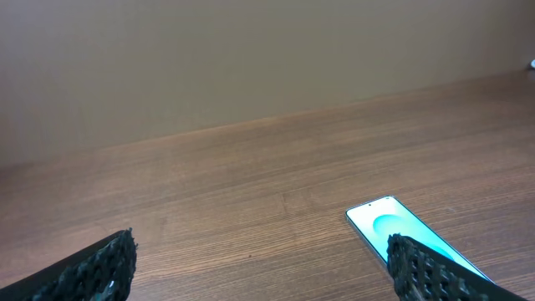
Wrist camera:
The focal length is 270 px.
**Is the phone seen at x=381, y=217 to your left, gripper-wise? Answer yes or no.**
No.

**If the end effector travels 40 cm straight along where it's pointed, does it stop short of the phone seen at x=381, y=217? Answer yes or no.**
No.

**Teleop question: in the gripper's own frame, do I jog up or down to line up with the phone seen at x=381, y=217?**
Down.

